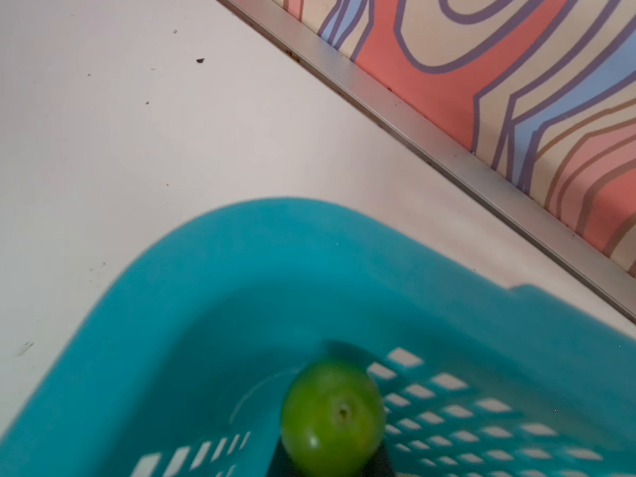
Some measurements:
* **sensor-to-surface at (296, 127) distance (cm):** 19.4
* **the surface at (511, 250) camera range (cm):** 18.8
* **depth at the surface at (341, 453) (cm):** 7.3
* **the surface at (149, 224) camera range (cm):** 16.8
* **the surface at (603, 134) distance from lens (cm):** 16.7
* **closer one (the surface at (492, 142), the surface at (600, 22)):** surface at (600, 22)
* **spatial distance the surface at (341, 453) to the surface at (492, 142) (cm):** 19.2
